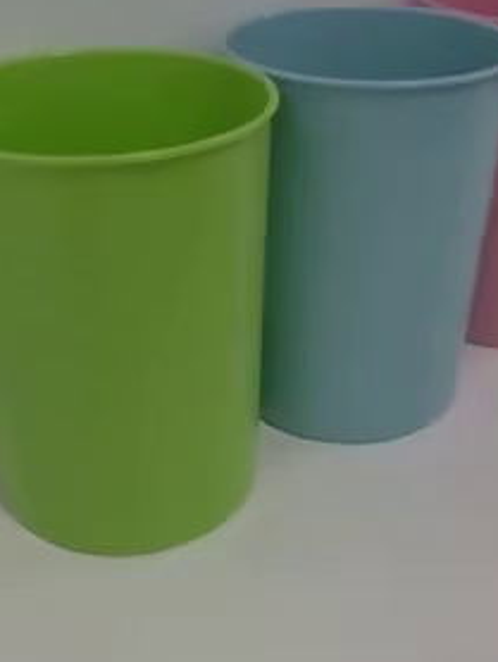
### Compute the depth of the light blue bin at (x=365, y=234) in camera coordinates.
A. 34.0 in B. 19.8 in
B.

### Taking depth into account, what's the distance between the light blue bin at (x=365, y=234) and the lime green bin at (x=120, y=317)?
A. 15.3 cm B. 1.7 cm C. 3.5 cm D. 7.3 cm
A.

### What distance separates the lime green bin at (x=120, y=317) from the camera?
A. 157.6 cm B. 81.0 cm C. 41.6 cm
C.

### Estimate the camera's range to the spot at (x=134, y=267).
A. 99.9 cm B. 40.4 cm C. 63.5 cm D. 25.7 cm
B.

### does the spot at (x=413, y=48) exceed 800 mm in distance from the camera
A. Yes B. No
B.

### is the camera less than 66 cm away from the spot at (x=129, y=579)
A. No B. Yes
B.

